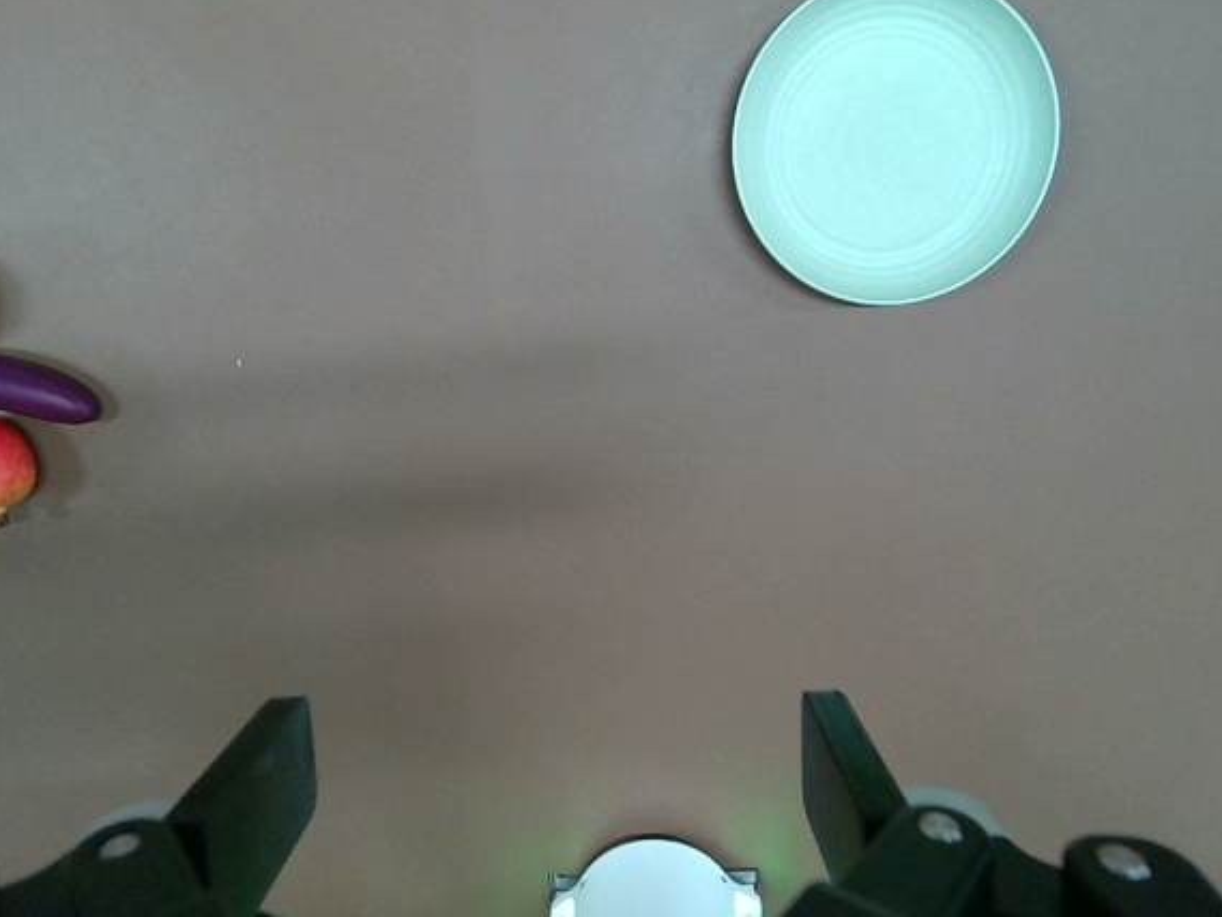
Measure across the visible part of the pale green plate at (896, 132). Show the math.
True size ≈ 22.1 cm
Edges: (733, 136), (1057, 136)
Apparent size = 1057 − 733 = 324 px
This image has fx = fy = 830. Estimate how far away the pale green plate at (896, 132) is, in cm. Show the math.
Distance = focal length × true size / apparent size = 830 × 22.1 / 324 = 56.6 cm
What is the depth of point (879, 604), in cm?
66.7
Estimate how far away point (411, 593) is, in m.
0.681
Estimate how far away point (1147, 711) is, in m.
0.678
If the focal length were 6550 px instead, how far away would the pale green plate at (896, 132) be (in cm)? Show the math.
Distance = focal length × true size / apparent size = 6550 × 22.1 / 324 = 446.8 cm
